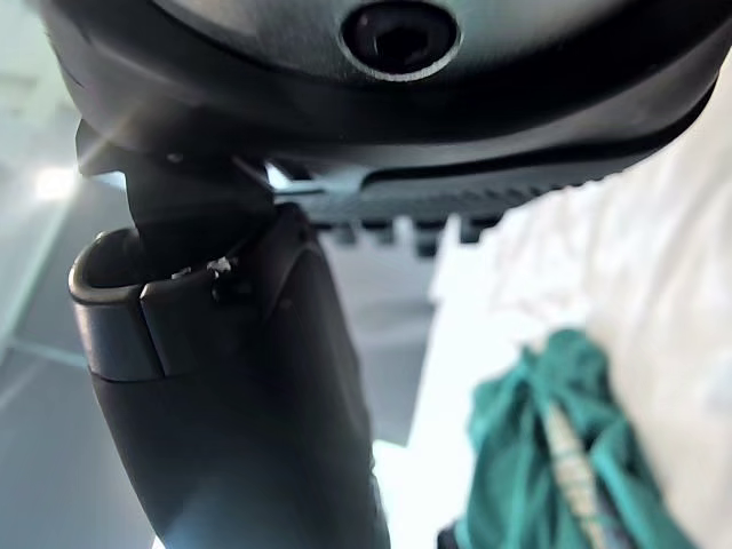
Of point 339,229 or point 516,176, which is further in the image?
point 339,229

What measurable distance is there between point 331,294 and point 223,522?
4.9cm

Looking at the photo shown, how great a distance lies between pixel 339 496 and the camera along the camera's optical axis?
74 millimetres

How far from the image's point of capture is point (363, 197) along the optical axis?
7.4cm

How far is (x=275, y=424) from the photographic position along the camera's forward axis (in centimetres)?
6.3

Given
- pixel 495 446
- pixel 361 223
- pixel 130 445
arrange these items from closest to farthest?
pixel 130 445 < pixel 361 223 < pixel 495 446

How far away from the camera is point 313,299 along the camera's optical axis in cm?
6.7

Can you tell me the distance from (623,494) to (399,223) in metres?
0.204

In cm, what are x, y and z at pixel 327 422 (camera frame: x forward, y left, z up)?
(7.0, 0.9, -2.9)

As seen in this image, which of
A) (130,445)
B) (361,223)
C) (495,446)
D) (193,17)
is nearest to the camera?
(193,17)

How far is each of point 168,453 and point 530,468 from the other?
0.273m

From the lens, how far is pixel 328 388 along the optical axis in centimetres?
7.0

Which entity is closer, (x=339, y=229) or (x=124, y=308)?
(x=124, y=308)

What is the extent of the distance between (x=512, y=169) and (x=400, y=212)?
27 millimetres

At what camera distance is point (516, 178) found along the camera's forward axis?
0.066 metres

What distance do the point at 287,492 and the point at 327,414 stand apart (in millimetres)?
16

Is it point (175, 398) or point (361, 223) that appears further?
point (361, 223)

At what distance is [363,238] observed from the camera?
0.318 ft

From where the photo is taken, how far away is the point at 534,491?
0.805 ft

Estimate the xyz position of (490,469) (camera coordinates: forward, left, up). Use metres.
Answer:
(0.313, -0.106, -0.173)

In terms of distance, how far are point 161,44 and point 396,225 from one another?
5.9 cm

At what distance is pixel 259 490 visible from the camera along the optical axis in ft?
0.214

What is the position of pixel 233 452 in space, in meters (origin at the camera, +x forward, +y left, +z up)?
(0.062, 0.025, -0.031)
